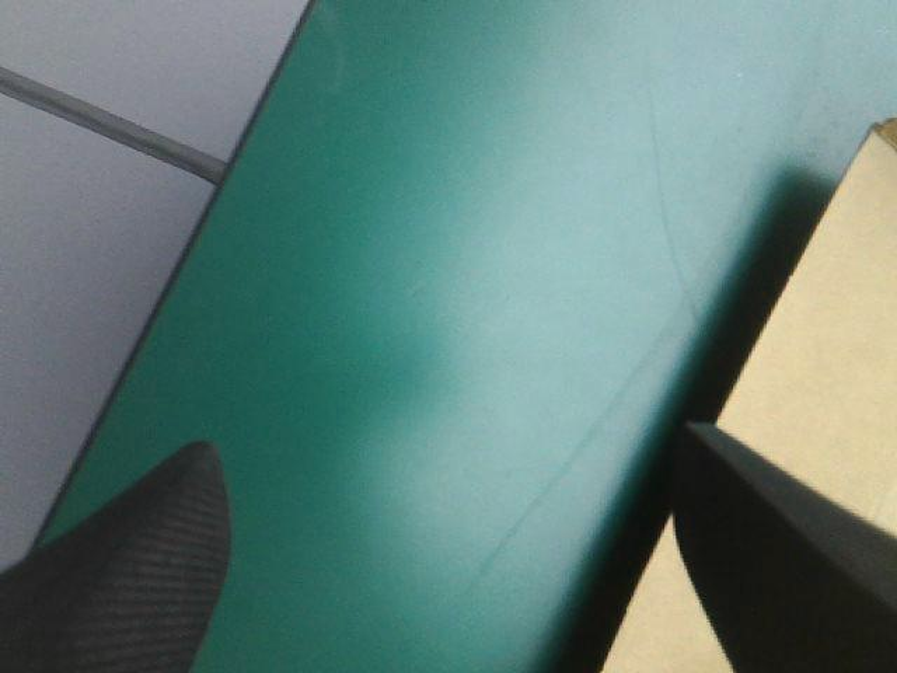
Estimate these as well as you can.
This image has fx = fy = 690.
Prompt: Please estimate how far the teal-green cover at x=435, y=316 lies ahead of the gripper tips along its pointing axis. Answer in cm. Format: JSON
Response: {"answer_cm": 14.4}

